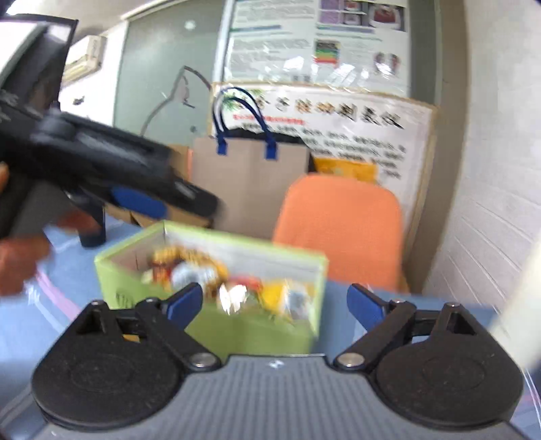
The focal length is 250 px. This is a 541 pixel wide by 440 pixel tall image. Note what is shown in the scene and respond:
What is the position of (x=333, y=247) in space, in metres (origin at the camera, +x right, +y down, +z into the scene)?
(0.150, 0.061, 0.689)

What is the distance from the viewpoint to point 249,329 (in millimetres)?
219

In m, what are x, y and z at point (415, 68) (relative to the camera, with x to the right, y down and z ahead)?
(0.538, -0.622, 0.747)

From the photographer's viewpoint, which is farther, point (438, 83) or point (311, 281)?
point (438, 83)

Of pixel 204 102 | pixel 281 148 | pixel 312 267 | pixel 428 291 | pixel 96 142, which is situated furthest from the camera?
pixel 204 102

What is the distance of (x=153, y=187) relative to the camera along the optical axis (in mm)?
119

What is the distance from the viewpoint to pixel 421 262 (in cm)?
99.5

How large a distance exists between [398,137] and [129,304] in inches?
39.28

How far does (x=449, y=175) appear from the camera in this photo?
84.2 cm

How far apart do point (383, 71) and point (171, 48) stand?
112.0 centimetres

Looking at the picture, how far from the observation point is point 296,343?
0.688 ft

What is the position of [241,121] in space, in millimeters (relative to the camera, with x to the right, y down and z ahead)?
(-169, -462, 1045)

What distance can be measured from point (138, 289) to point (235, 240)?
0.552ft

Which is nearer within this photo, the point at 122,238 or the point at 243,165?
the point at 122,238

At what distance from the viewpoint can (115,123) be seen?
4.356ft

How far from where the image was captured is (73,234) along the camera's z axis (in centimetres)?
47.9

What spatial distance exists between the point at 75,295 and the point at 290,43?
1124mm

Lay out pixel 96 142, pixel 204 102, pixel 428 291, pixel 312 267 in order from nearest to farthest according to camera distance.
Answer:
pixel 96 142, pixel 312 267, pixel 428 291, pixel 204 102

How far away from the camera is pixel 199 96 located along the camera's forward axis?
43.68 inches

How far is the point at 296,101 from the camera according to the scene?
956mm

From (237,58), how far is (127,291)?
1.099 metres

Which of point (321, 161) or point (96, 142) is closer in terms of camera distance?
point (96, 142)

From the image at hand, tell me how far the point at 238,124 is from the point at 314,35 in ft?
1.735
